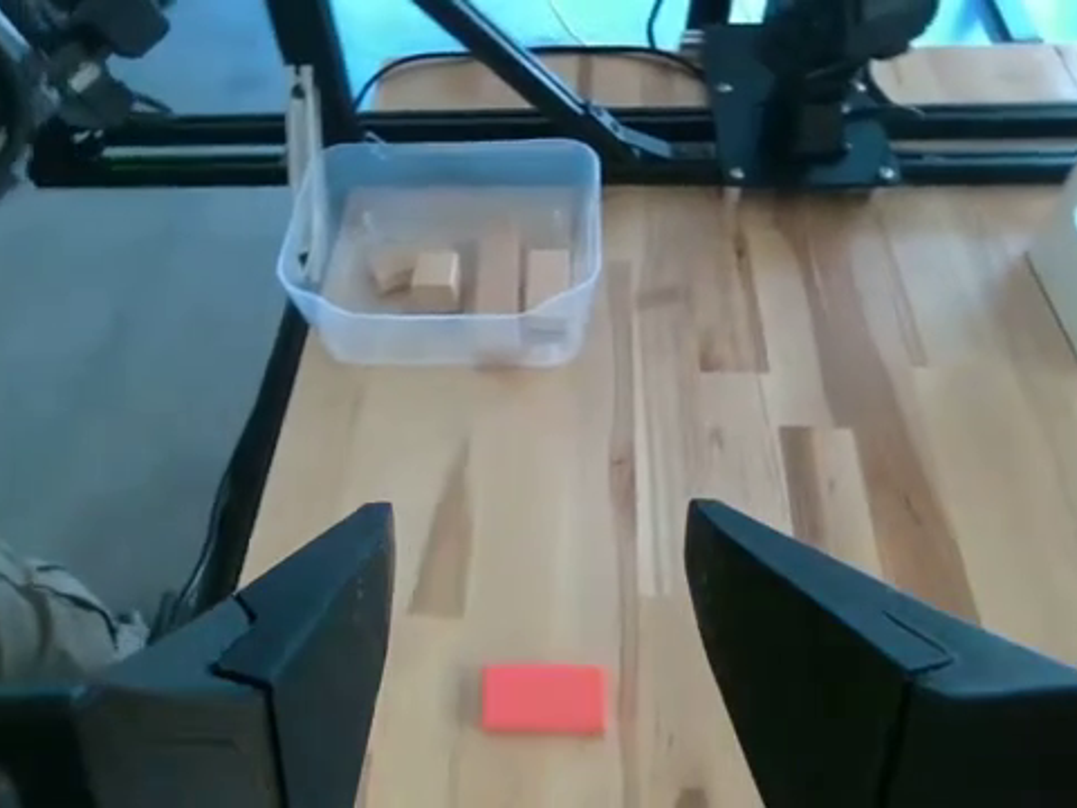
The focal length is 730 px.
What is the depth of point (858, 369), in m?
0.469
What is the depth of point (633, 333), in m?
0.500
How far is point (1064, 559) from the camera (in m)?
0.392
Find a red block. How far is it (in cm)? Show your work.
Location: (541, 696)
Edges: (483, 700), (604, 700)
Apparent span = 604 - 483 = 121 px
Actual span ≈ 6.0 cm
Depth = focal length · actual span / apparent span = 730 · 6.0 / 121 = 36.2 cm
